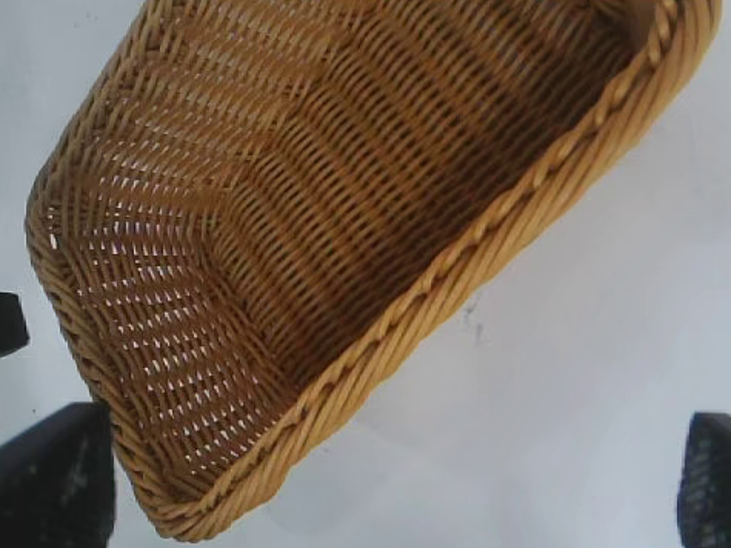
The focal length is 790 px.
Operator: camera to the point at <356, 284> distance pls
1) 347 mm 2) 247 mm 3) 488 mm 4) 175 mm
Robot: 1
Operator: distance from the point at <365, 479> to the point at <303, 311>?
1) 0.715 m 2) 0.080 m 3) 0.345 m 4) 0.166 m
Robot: 2
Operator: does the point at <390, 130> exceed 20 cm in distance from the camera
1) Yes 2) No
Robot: 1
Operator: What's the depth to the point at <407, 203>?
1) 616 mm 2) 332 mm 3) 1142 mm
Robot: 2
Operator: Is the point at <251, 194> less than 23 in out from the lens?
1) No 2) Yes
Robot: 2
